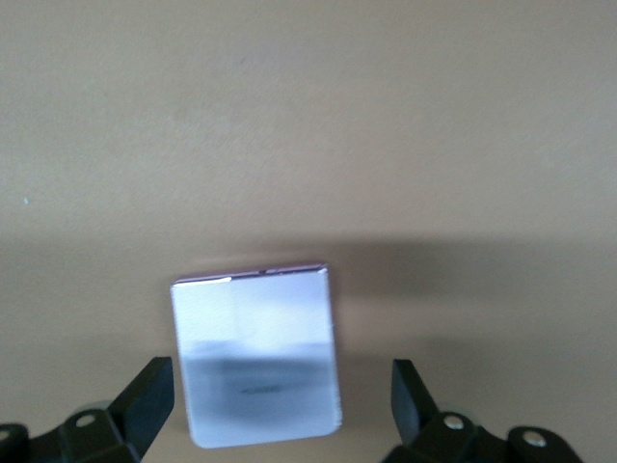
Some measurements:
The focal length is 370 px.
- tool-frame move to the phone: 0.014 m left / 0.013 m up / 0.009 m forward
